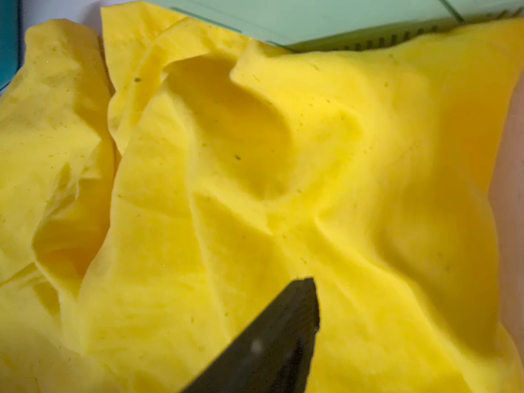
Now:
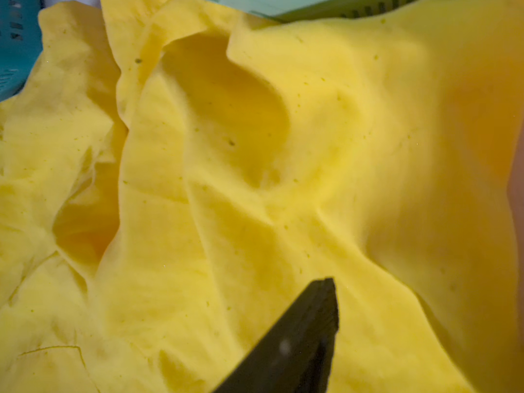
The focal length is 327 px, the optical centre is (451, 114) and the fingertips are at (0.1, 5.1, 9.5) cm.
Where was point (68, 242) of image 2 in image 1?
[49, 258]
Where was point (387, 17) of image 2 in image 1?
[393, 52]
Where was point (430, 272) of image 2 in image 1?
[426, 272]
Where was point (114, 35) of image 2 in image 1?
[113, 54]
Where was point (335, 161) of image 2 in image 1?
[336, 173]
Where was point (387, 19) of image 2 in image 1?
[394, 54]
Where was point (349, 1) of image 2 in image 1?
[354, 36]
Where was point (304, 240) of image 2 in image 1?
[301, 248]
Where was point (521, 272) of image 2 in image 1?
[500, 268]
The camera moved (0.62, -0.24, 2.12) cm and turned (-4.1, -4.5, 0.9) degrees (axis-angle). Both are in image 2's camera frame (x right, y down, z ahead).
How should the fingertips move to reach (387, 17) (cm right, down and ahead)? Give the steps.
Same point in image 1: (393, 52)
Lens distortion: small
Corrected for the turn = (393, 52) rotated by (4.1, 4.5, -0.9) degrees = (417, 29)
Shift in x = 417 - 387 = 30 px
Pixels from centre = 417 - 451 = -34 px
Depth = (focal length * move right - pixels from centre * move ahead) / shift = (327 * 0.62 - (-34) * 2.12) / 30 = (202.74 - (-72.08)) / 30 = 274.82 / 30 = 9.2 cm
Right of the camera: about -1.8 cm
Down from the camera: about -2.5 cm
Offset = (right, down, depth) - fingertips = (-1.8, -2.5, 9.2) - (0.1, 5.1, 9.5) = (-1.9, -7.6, -0.3) cm
Between the fingers? no
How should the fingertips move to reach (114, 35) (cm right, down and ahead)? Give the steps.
Same point in image 1: (113, 54)
Lens distortion: small
Corrected for the turn = (113, 54) rotated by (4.1, 4.5, -0.9) degrees = (157, 40)
Shift in x = 157 - 114 = 43 px
Pixels from centre = 157 - 451 = -294 px
Depth = (focal length * move right - pixels from centre * move ahead) / shift = (327 * 0.62 - (-294) * 2.12) / 43 = (202.74 - (-623.28)) / 43 = 826.02 / 43 = 19.2 cm
Right of the camera: about -19.8 cm
Down from the camera: about -4.4 cm
Offset = (right, down, depth) - fingertips = (-19.8, -4.4, 19.2) - (0.1, 5.1, 9.5) = (-19.9, -9.5, 9.7) cm
Between the fingers? no
